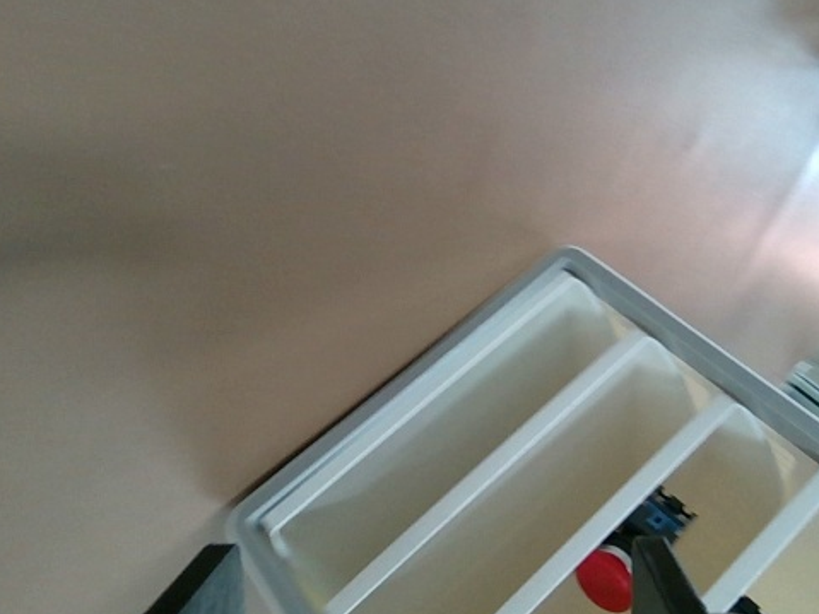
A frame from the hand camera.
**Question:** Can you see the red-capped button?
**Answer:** Yes

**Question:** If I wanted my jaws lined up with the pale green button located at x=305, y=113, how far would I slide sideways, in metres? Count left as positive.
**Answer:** No pale green button in view

